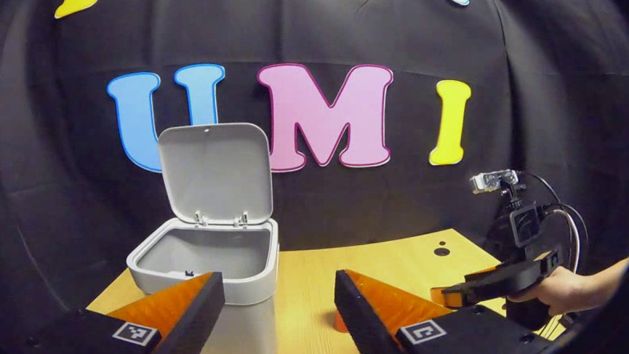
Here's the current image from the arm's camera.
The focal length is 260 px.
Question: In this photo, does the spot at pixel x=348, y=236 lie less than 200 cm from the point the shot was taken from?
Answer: yes

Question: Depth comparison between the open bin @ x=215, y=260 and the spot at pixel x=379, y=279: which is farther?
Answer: the spot at pixel x=379, y=279

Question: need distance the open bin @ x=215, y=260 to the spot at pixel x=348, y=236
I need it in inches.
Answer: 18.0 in

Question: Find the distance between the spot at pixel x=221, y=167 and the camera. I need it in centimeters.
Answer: 41.6 cm

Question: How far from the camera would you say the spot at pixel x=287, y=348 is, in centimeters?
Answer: 41.6 cm

